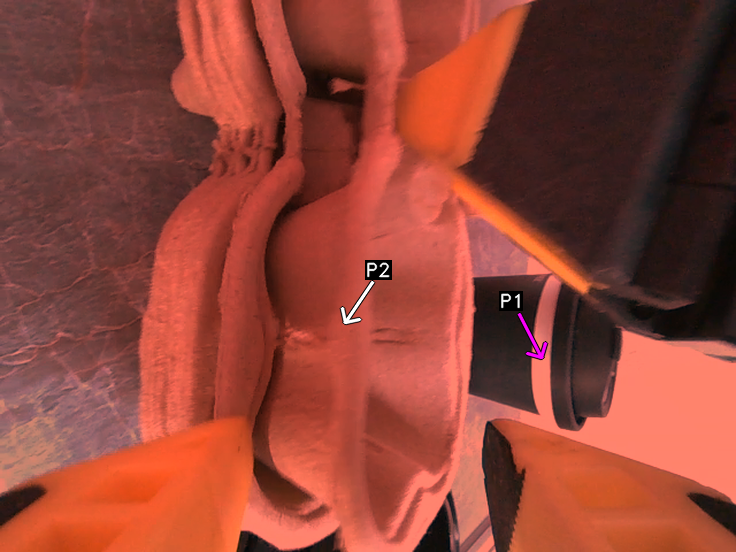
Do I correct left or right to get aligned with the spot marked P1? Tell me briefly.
Going by the photo, right.
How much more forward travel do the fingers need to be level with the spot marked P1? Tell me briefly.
11.4 cm along the approach axis.
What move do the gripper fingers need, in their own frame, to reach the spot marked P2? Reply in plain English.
Estimate: 0.4 cm to the left, 2.8 cm up and 0.3 cm forward.
